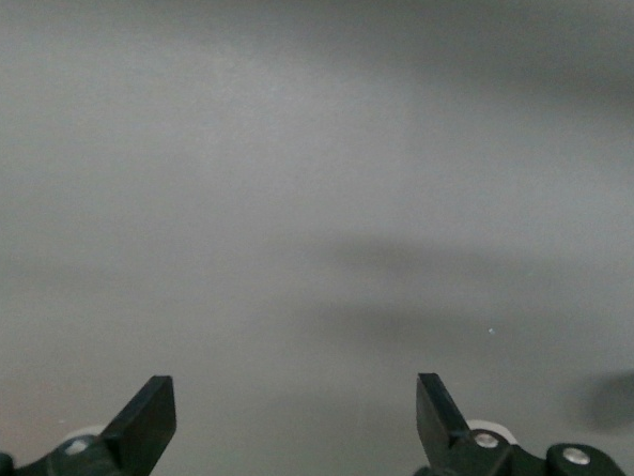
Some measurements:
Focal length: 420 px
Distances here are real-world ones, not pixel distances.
[request] What is the direct line distance between pixel (96,457) and pixel (513,379)?
[reply] 50.5 cm
[request] If I'm looking through this camera, how far away is pixel (272,39)?
[reply] 43.5 cm
[request] Which would the camera see as farther away: pixel (359,224) or pixel (96,457)?
[reply] pixel (359,224)
[request] Is pixel (513,379) less than 24 cm away from where the picture was taken? Yes or no?
[reply] no
[request] depth of pixel (528,73)
[reply] 43.2 cm
